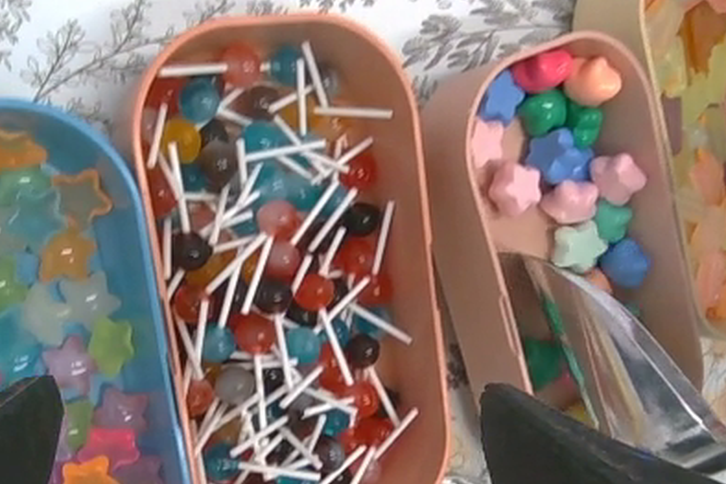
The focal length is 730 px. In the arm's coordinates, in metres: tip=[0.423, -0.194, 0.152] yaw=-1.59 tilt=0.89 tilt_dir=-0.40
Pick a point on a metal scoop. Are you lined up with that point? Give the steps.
Metal scoop: at (644, 403)
Spot straight below the gripper: (156, 348)
Offset right in the picture ~ 0.179 m
Offset up in the picture ~ -0.026 m
Picture right, in the arm's axes = (cos(yaw), sin(yaw)) = (cos(-1.59), sin(-1.59)) = (-0.019, -1.000)
Picture up, in the arm's axes = (-sin(yaw), cos(yaw)) = (1.000, -0.019)
Move = offset right * picture right + offset up * picture up = 0.179 * (-0.019, -1.000) + (-0.026) * (1.000, -0.019) = (-0.029, -0.179) m
New position = tip + move = (0.423, -0.194) + (-0.029, -0.179) = (0.394, -0.373) m
Length of the move = sqrt((-0.029)**2 + (-0.179)**2) = 0.181 m
Lined up (within 0.02 m)? 0.181 >= 0.02, so no
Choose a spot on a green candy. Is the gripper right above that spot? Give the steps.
Green candy: at (540, 111)
Spot straight below the gripper: (156, 348)
Offset right in the picture ~ 0.169 m
Offset up in the picture ~ 0.091 m
Picture right, in the arm's axes = (cos(yaw), sin(yaw)) = (cos(-1.59), sin(-1.59)) = (-0.019, -1.000)
Picture up, in the arm's axes = (-sin(yaw), cos(yaw)) = (1.000, -0.019)
Move = offset right * picture right + offset up * picture up = 0.169 * (-0.019, -1.000) + 0.091 * (1.000, -0.019) = (0.088, -0.171) m
New position = tip + move = (0.423, -0.194) + (0.088, -0.171) = (0.511, -0.365) m
Length of the move = sqrt(0.088**2 + (-0.171)**2) = 0.192 m
Lined up (within 0.02 m)? 0.192 >= 0.02, so no
